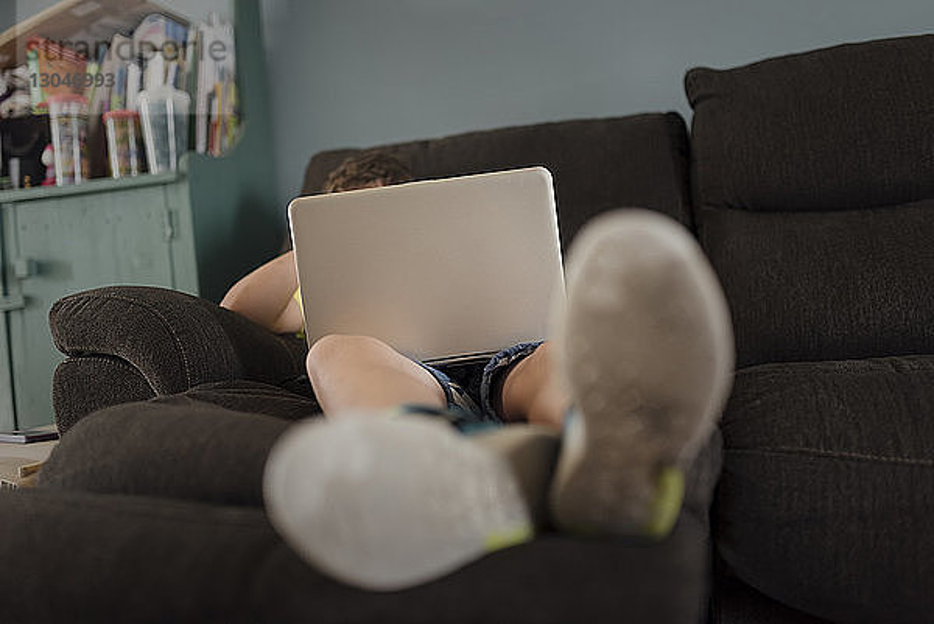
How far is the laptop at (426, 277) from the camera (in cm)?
120.3
